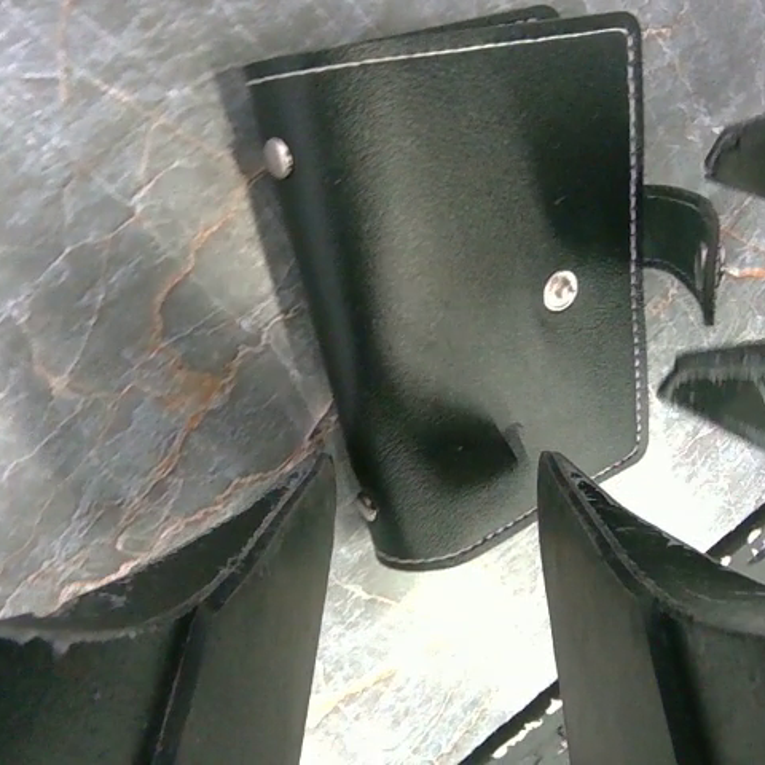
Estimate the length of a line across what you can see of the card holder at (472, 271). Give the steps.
Real size ≈ 8.7 cm
Edges: (314, 325), (713, 220)
Apparent size = √((713 − 314)² + (325 − 220)²) = 413 px
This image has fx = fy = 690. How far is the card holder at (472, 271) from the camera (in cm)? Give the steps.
Distance = focal length × real size ÷ apparent size = 690 × 8.7 ÷ 413 = 14.5 cm
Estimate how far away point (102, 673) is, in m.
0.049
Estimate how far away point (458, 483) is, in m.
0.150
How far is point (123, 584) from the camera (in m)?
0.082
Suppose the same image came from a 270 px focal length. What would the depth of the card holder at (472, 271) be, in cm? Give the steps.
Distance = focal length × real size ÷ apparent size = 270 × 8.7 ÷ 413 = 5.7 cm
